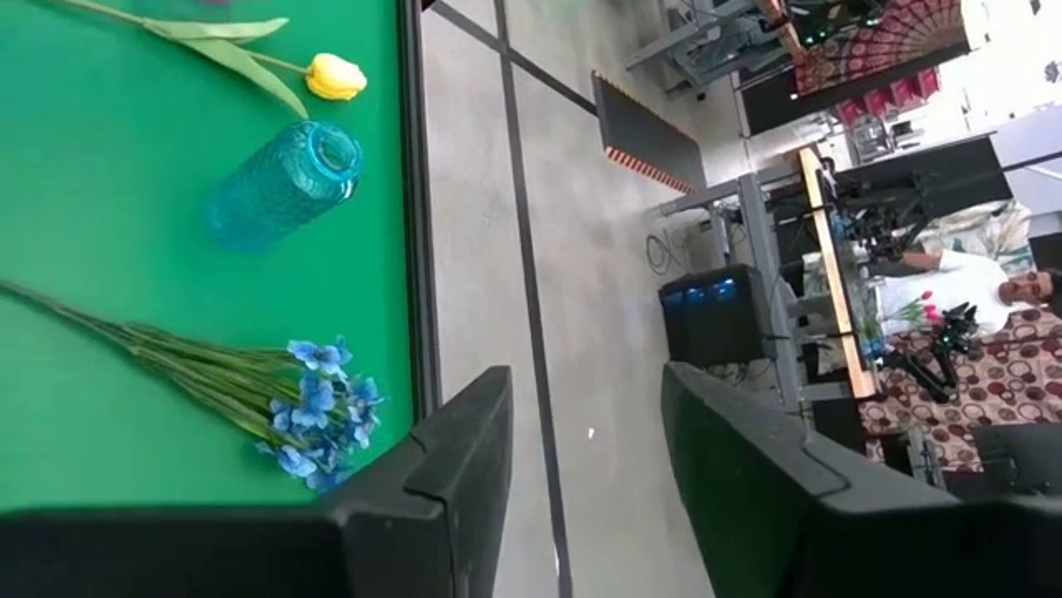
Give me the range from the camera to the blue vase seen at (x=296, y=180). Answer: 313 mm.
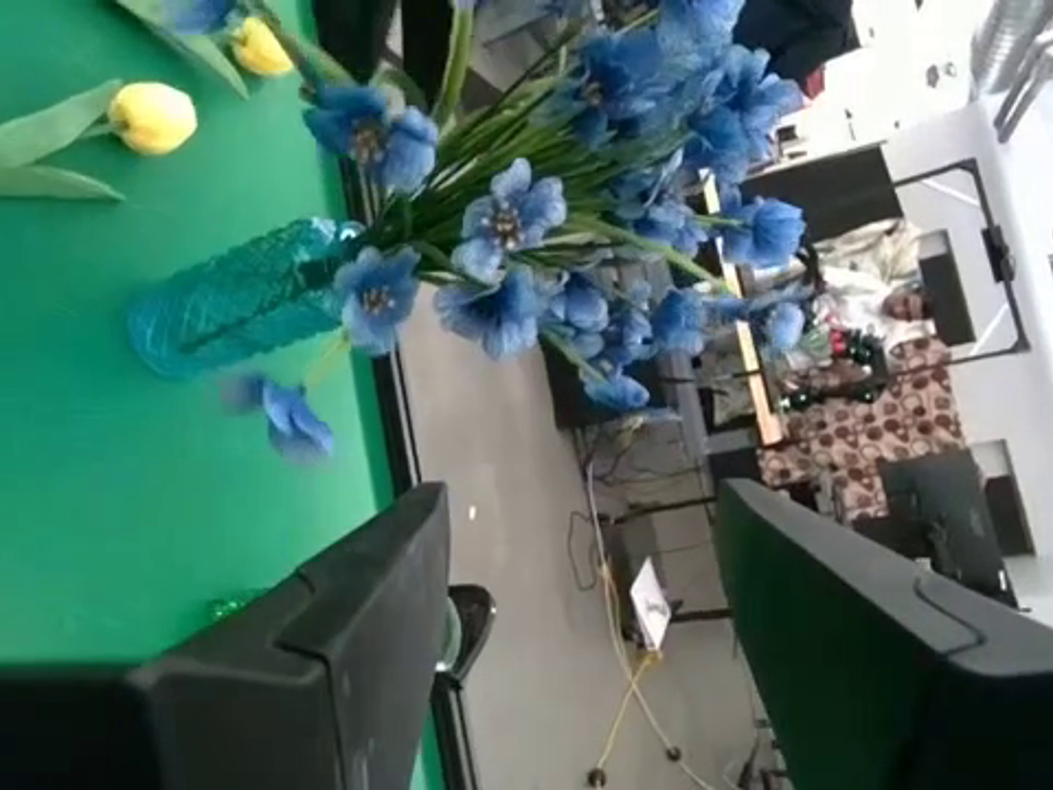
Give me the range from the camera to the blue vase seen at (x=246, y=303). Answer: 349 mm.
